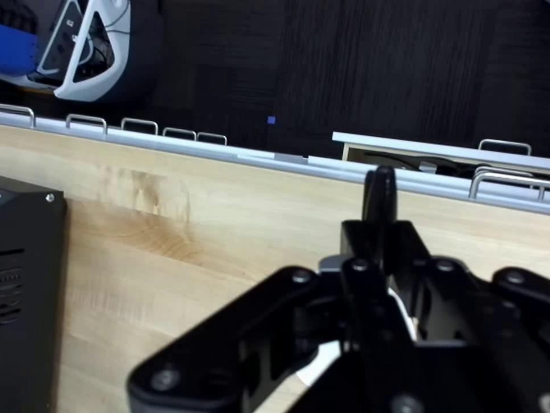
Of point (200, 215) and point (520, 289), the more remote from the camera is point (200, 215).
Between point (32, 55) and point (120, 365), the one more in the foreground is point (120, 365).
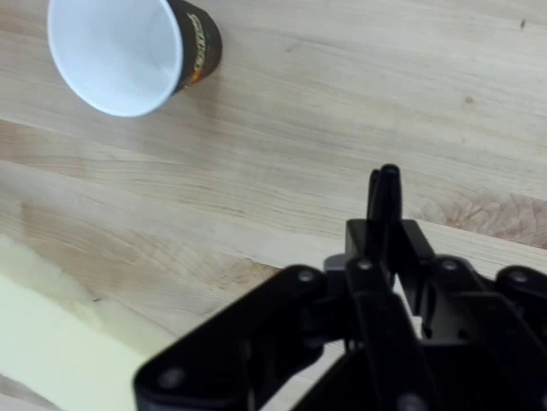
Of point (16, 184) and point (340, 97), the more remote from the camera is point (16, 184).
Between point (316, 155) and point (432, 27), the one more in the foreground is point (432, 27).
